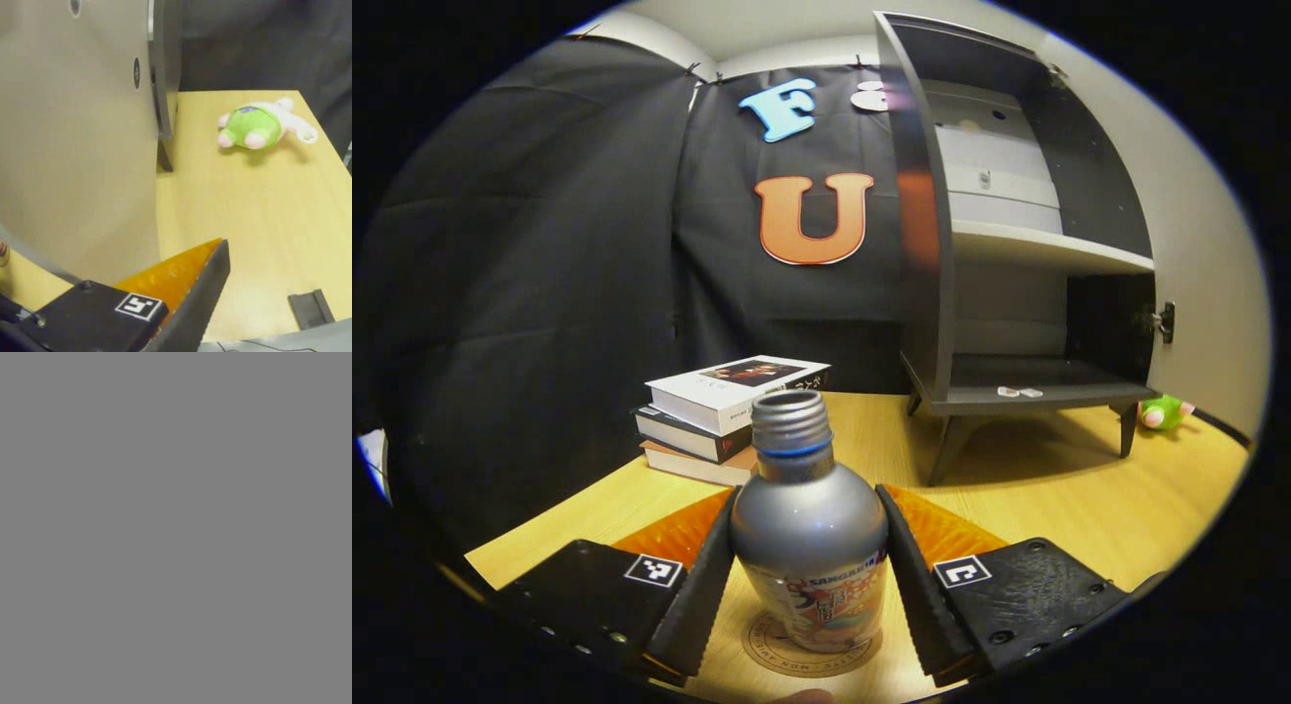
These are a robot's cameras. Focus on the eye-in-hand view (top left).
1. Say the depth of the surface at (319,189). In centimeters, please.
Approx. 48.4 centimeters.
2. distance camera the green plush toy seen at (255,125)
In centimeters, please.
Approx. 52.5 centimeters.
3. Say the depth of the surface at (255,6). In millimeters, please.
Approx. 645 millimeters.
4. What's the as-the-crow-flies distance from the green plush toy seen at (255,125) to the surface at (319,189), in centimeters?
Approx. 21.2 centimeters.
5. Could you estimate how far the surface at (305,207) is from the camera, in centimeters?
Approx. 46.8 centimeters.
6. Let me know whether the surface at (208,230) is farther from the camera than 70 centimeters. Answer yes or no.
No.
